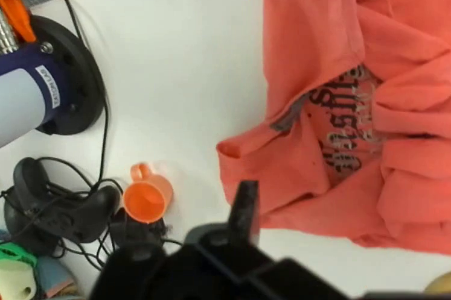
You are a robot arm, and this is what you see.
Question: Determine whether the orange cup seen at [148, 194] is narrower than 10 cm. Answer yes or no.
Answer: yes

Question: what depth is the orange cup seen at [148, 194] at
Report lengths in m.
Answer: 0.600

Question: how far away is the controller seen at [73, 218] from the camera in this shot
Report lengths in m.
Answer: 0.632

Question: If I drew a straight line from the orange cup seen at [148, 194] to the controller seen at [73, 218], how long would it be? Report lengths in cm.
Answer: 12.7

